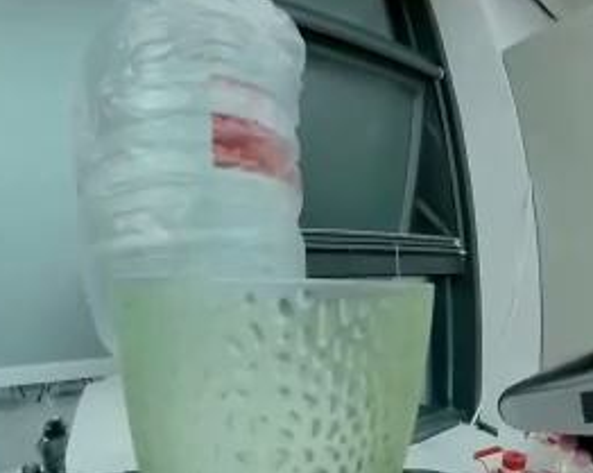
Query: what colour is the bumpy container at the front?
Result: it's a pale yellowish green.
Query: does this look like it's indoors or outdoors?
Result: indoors, in a room
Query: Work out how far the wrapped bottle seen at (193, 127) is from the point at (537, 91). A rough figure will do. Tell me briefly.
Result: Around 53 in, point to point.
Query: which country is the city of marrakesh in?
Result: morocco
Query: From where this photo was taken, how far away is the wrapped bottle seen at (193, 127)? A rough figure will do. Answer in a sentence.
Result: That's 12 in.
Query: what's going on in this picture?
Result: a translucent textured container stands in front of a big clear ridged plastic object with a red patch, with a dark-framed window behind them.
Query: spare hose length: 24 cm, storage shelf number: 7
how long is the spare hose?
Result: 24 cm
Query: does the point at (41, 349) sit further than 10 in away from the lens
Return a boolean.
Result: True
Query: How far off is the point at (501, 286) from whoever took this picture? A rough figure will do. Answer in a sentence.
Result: I'd say 47 in.
